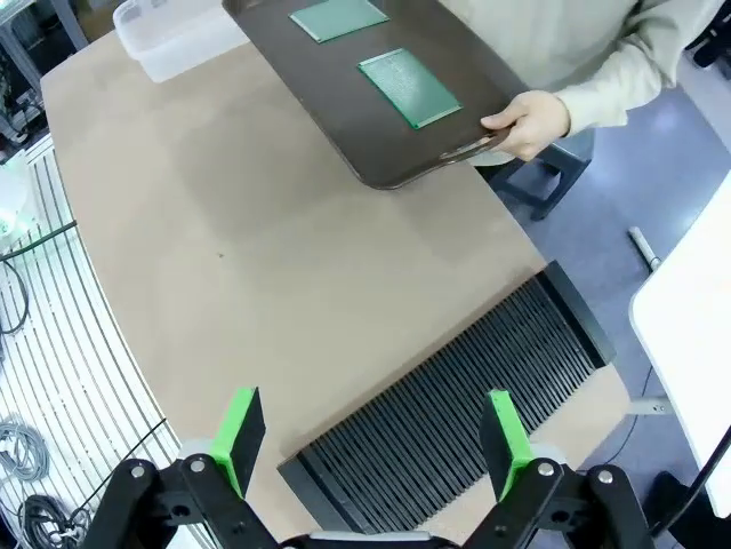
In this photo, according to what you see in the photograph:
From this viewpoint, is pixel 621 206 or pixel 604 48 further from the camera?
pixel 621 206

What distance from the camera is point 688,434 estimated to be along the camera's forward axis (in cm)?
55.8

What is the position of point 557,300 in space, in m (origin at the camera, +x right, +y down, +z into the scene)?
(0.287, 0.022, 0.567)

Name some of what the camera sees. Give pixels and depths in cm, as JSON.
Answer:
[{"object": "black rack", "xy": [457, 405], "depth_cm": 53.0}]

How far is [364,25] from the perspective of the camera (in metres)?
0.487

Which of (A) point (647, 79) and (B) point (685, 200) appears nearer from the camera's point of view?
(A) point (647, 79)

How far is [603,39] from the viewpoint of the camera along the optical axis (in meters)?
0.467

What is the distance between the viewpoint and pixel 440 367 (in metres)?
0.537

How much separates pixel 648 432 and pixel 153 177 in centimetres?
206.0

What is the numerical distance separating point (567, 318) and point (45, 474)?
38.19 inches

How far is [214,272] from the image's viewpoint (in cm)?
55.5

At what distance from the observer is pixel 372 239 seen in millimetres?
592

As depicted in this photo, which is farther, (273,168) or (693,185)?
(693,185)

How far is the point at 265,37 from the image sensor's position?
0.464 m

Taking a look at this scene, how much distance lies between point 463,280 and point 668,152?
223.9 centimetres

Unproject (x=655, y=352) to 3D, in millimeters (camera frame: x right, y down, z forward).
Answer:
(512, 119, 592)

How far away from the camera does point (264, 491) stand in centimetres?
49.3

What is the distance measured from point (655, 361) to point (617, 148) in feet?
5.580
